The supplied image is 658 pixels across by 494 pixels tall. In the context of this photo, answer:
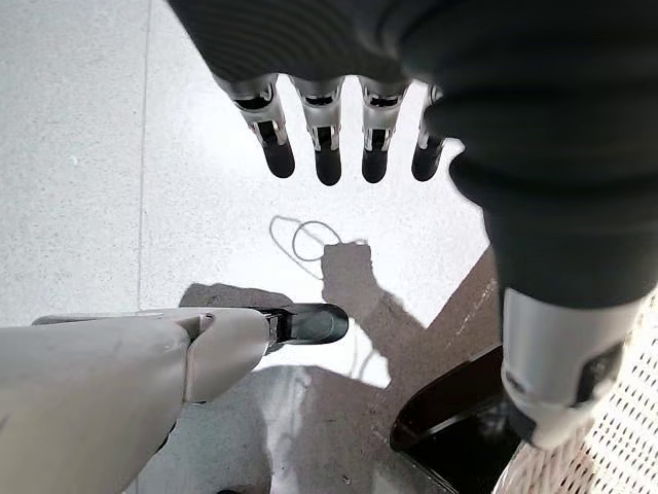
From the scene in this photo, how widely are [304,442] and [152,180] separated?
0.515m

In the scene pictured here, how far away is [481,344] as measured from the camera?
1.793ft

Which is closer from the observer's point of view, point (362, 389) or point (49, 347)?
point (49, 347)

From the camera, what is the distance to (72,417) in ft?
0.407

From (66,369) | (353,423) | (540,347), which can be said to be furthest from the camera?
(353,423)

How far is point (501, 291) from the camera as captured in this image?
79 mm

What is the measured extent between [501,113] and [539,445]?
0.102 m

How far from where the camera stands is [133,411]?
15.3 cm

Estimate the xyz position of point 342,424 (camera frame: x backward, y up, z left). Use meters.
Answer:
(-0.531, -0.262, -0.012)

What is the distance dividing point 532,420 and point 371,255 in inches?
18.67

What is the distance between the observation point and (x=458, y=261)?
1.849 feet

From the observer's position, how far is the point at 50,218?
0.552 meters

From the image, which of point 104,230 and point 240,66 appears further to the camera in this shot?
point 104,230

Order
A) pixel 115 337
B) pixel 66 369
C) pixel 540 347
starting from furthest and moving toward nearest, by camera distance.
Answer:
pixel 115 337 > pixel 66 369 > pixel 540 347

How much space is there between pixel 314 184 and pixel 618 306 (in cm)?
54.4

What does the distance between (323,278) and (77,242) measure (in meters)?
0.420

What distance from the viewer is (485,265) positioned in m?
0.563

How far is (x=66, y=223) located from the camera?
0.551 metres

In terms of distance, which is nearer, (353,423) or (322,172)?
(322,172)

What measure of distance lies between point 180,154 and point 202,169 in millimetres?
47

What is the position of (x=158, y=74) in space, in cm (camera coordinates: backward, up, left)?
(-59.2, 34.8, 32.3)

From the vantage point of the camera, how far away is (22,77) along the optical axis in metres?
0.583

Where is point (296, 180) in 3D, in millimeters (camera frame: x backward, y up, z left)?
(-577, 152, 70)
